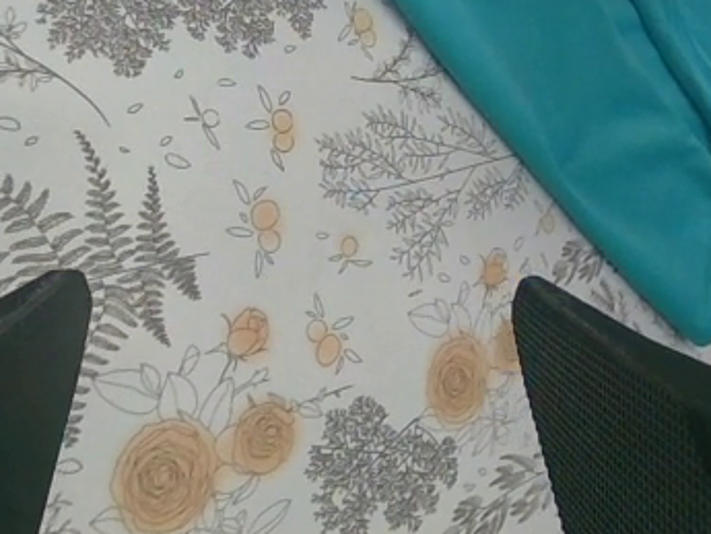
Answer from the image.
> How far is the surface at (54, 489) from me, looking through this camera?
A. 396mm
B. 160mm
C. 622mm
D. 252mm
D
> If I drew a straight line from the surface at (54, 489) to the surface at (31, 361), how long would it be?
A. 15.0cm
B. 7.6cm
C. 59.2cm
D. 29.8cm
A
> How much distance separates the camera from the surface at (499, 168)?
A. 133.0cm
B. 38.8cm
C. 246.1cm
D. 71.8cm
B
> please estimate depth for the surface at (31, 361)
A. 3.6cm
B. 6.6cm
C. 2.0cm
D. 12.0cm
D
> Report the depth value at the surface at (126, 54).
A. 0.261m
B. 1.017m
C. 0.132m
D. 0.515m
A
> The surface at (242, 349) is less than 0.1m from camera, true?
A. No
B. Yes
A
